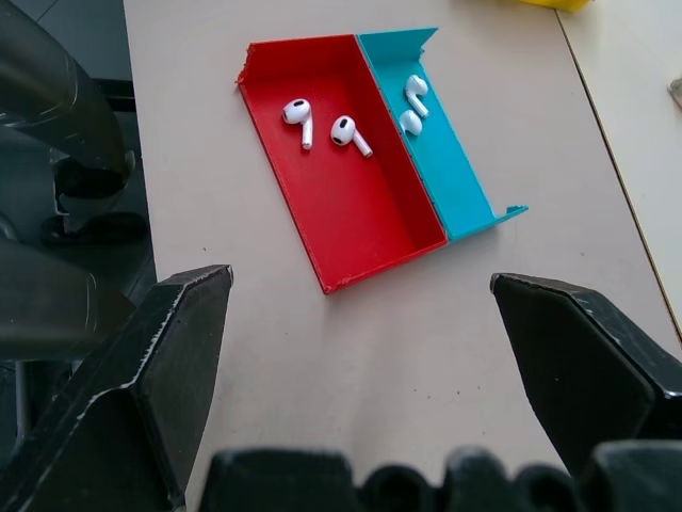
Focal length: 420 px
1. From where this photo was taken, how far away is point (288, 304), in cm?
It's about 23.5cm away.
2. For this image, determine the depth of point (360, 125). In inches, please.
11.2in or so.
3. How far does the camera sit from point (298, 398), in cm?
22.3cm, roughly.
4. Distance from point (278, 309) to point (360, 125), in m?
approx 0.137m
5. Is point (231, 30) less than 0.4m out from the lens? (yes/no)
Yes
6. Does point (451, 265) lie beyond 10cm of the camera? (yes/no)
Yes
